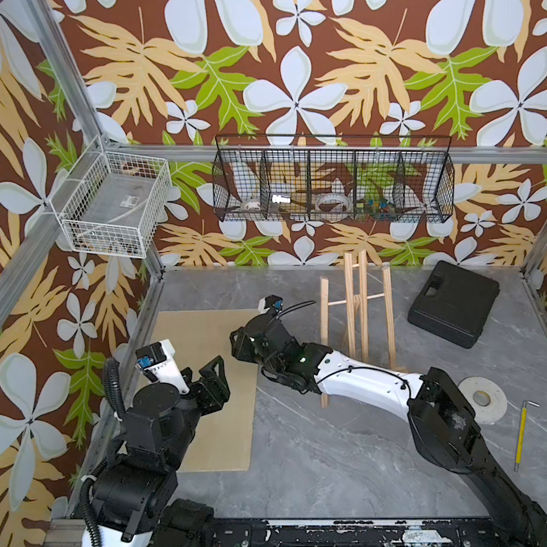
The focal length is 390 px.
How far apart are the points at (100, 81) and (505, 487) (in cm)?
111.5
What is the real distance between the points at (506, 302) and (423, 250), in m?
0.29
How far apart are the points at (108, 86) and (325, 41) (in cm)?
47.9
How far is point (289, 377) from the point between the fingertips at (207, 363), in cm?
15.4
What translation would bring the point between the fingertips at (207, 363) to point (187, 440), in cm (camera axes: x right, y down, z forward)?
1.5, 9.0, -14.6
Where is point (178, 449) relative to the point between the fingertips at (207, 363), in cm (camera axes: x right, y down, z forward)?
1.1, 9.5, -16.8
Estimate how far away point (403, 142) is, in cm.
94.3
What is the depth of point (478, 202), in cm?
108.8
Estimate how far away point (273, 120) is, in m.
0.91
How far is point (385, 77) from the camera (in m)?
0.83
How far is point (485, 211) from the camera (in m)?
1.11
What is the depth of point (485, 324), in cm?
108.7
